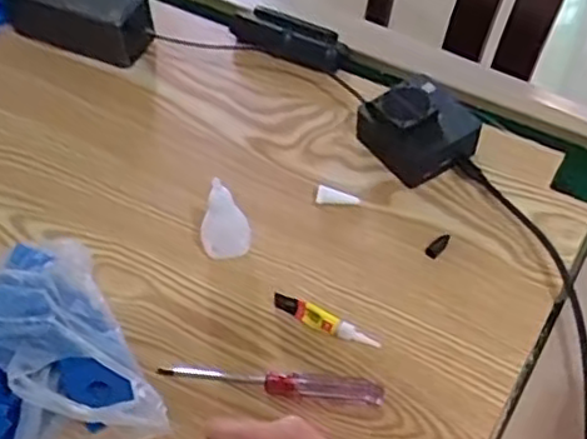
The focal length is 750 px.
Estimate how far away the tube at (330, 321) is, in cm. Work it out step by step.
Opposite edges: (273, 295), (379, 347)
Real size across the line of sight ≈ 8.3 cm
Apparent size = √((379 − 273)² + (347 − 295)²) = 118 px
Depth = focal length × real size / apparent size = 750 × 8.3 / 118 = 52.8 cm
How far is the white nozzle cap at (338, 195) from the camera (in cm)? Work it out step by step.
Opposite edges: (316, 191), (360, 204)
Real size across the line of sight ≈ 3.6 cm
Apparent size = √((360 − 316)² + (204 − 191)²) = 46 px
Depth = focal length × real size / apparent size = 750 × 3.6 / 46 = 58.7 cm
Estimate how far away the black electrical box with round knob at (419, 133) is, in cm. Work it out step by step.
Opposite edges: (380, 93), (454, 166)
Real size across the line of sight ≈ 8.3 cm
Apparent size = √((454 − 380)² + (166 − 93)²) = 104 px
Depth = focal length × real size / apparent size = 750 × 8.3 / 104 = 59.9 cm
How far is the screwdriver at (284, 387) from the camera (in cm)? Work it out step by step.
Opposite edges: (155, 370), (385, 393)
Real size across the line of sight ≈ 15.5 cm
Apparent size = √((385 − 155)² + (393 − 370)²) = 231 px
Depth = focal length × real size / apparent size = 750 × 15.5 / 231 = 50.3 cm
